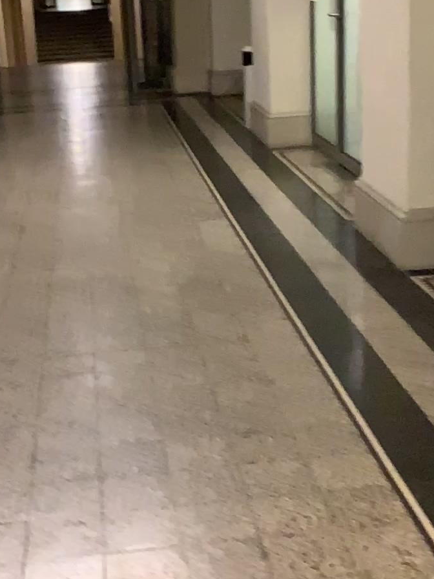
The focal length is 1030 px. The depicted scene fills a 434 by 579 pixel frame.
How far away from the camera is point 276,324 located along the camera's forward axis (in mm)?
4169

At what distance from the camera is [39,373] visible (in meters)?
3.79

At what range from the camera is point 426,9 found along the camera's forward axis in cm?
454

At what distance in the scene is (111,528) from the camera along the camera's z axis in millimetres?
2746

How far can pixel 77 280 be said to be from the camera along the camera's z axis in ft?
15.8

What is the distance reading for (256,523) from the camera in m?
2.75

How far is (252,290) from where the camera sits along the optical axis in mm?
4574

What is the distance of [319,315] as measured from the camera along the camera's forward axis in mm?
4230

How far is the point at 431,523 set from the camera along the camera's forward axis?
2699 millimetres
